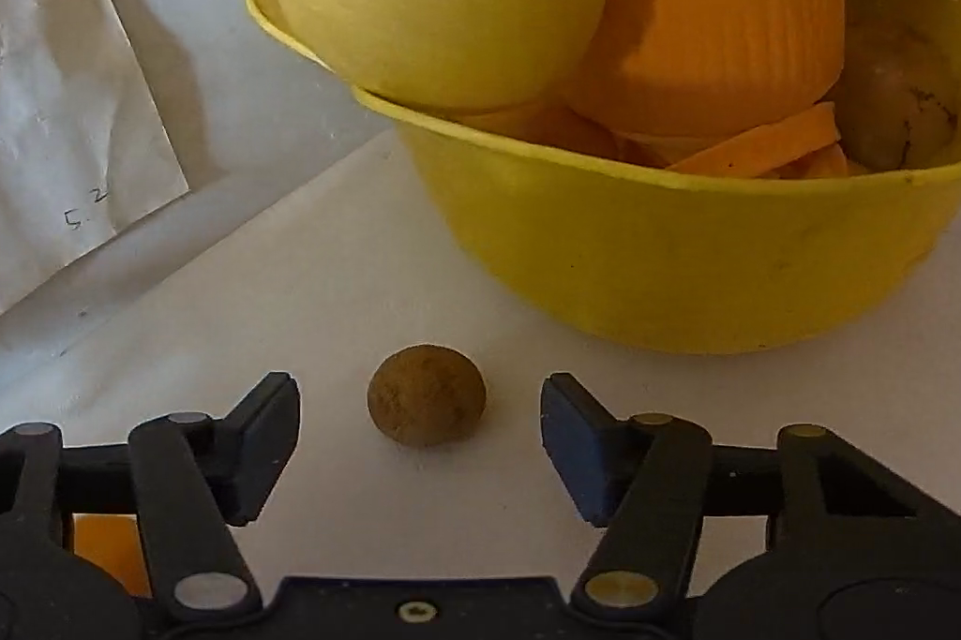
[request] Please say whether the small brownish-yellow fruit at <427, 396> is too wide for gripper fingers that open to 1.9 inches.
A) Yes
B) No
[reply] B
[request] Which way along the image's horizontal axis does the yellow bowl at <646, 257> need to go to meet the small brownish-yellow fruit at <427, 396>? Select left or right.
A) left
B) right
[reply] A
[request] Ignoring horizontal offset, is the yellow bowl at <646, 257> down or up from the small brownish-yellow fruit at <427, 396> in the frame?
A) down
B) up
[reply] B
